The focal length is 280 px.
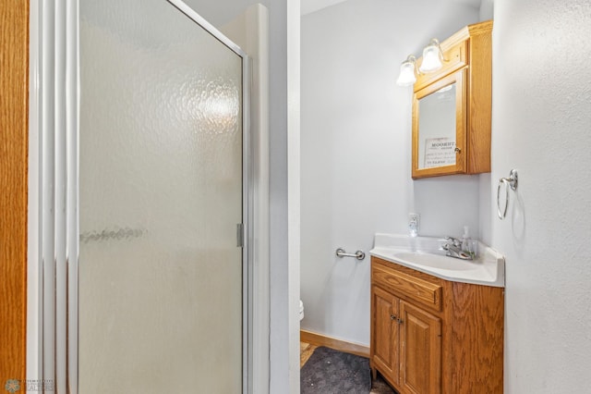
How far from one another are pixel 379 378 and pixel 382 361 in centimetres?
20

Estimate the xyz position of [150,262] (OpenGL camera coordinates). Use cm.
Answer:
(-39, -17, -73)

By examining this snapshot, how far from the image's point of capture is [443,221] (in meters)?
1.84

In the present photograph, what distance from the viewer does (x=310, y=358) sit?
2.02m

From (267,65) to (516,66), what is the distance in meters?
0.95

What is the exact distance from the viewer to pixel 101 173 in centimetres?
61

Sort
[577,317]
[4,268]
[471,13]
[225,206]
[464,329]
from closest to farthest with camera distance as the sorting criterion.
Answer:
[4,268]
[577,317]
[225,206]
[464,329]
[471,13]

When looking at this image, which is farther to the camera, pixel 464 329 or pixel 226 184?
pixel 464 329

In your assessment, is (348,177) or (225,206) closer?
(225,206)

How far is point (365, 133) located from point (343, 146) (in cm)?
19

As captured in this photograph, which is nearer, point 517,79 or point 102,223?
point 102,223

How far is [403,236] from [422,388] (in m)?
0.90

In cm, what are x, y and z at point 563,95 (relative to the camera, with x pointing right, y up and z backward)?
(65, 25, -67)

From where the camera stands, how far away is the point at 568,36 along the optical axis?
65 centimetres

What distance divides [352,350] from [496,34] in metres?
2.16

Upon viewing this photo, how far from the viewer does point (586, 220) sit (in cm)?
58

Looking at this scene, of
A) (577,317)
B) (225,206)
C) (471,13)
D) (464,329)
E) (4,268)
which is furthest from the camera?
(471,13)

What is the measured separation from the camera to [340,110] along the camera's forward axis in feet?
7.13

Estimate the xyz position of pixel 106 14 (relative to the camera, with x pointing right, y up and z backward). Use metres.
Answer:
(-0.42, 0.41, -0.62)

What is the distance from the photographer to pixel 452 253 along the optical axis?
1.69 m

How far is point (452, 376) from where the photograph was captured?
4.03 ft

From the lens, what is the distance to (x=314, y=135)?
2291 millimetres

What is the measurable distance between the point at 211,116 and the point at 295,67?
0.42m
